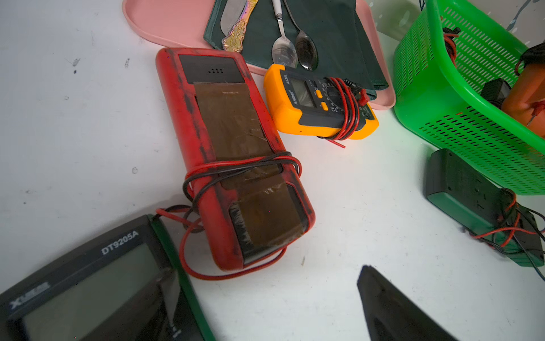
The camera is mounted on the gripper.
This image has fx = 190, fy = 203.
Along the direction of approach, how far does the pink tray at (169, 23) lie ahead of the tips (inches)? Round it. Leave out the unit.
8
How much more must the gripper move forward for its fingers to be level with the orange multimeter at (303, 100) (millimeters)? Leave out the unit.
138
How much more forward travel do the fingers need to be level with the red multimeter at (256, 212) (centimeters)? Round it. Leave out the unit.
5
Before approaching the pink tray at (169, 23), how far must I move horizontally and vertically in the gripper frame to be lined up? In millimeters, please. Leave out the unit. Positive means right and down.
[-117, -128]
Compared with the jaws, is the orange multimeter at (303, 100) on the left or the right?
right
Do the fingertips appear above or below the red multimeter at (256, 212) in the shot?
below
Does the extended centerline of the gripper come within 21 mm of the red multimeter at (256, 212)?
yep
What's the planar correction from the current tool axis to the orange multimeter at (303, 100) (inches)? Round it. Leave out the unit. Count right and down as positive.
[1, -2]
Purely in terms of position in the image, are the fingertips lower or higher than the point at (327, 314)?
higher
